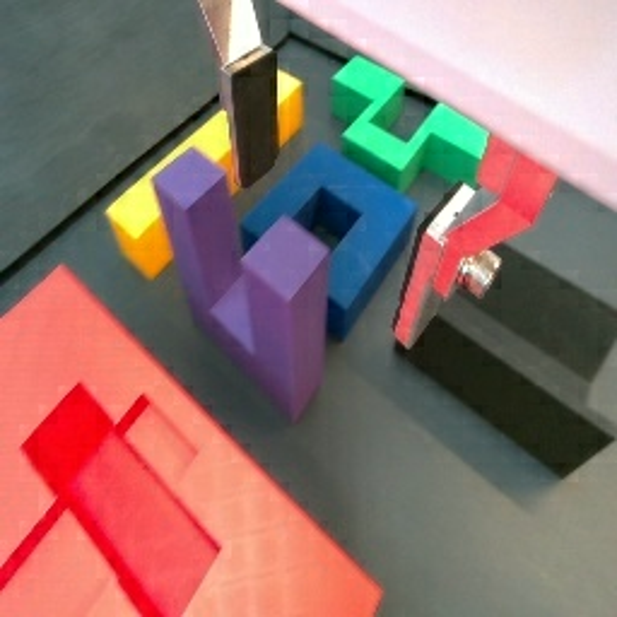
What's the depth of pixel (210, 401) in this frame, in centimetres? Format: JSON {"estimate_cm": 25.3}
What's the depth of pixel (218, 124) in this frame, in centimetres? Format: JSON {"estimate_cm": 33.2}
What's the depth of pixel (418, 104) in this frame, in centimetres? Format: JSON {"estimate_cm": 41.0}
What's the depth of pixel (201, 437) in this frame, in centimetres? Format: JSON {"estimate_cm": 18.5}
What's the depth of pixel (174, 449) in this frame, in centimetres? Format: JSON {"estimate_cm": 19.3}
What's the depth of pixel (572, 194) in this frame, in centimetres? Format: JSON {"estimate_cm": 34.7}
